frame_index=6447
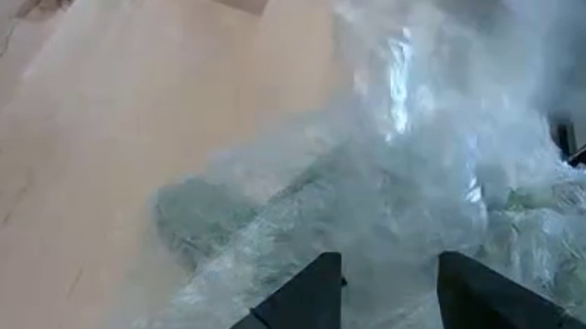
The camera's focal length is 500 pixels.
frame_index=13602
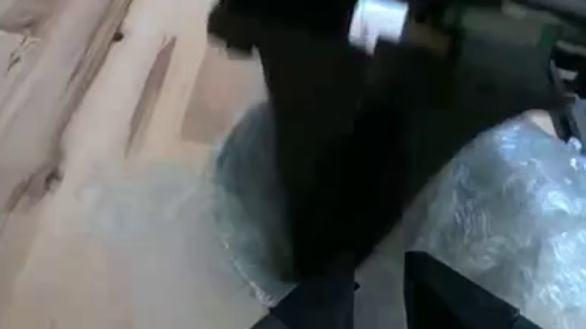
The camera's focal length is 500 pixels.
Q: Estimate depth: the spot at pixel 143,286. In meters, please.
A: It's roughly 0.207 meters from the lens.
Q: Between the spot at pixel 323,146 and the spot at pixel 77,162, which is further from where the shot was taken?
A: That's the spot at pixel 77,162.
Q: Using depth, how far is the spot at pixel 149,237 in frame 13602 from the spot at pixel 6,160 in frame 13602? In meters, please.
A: Approximately 0.076 meters.
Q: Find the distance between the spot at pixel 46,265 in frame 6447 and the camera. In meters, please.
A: Its depth is about 0.188 meters.
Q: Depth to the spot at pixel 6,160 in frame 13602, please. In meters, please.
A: About 0.235 meters.
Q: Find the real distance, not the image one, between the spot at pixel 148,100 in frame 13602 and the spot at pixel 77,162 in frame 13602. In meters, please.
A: About 0.050 meters apart.
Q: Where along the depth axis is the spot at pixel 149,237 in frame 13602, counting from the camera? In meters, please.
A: It's about 0.222 meters away.
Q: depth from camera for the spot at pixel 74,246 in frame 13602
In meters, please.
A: It's about 0.214 meters away.
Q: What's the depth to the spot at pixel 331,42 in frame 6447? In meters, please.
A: Close to 0.288 meters.
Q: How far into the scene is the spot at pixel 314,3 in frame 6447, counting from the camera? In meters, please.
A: Its depth is about 0.303 meters.
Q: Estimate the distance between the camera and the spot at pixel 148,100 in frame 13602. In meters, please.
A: Roughly 0.270 meters from the viewpoint.
